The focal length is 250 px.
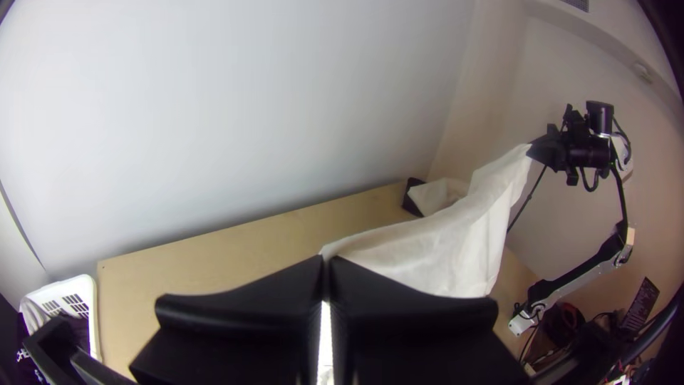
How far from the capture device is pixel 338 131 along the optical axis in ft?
2.608

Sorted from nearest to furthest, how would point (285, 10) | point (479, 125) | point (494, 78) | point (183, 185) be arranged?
point (285, 10) → point (183, 185) → point (494, 78) → point (479, 125)

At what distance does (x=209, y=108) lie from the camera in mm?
534

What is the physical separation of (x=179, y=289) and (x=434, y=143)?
48.56 inches

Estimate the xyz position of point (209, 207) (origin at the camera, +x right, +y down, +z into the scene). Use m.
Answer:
(-0.351, 0.029, 0.688)

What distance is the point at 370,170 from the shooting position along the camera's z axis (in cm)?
99.4

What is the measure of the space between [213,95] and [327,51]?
333 mm

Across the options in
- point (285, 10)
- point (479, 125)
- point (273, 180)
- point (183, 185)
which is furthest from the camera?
point (479, 125)

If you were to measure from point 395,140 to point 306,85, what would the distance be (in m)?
0.492

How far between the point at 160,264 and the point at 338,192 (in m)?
0.679

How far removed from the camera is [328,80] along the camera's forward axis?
0.664m

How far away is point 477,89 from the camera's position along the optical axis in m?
1.121

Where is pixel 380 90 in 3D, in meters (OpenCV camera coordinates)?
(0.192, -0.370, 0.784)

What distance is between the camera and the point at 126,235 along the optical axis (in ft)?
1.844

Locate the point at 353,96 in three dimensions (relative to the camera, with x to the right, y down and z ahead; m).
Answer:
(0.091, -0.325, 0.742)

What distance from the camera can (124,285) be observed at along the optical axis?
0.411 m

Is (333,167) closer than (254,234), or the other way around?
(254,234)

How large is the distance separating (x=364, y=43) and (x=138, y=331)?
3.130 feet

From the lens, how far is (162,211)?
60.2 centimetres

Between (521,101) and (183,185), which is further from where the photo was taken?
(521,101)

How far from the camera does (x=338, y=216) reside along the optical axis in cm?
73.8

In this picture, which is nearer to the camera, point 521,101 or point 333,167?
point 333,167

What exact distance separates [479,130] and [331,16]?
4.299 ft
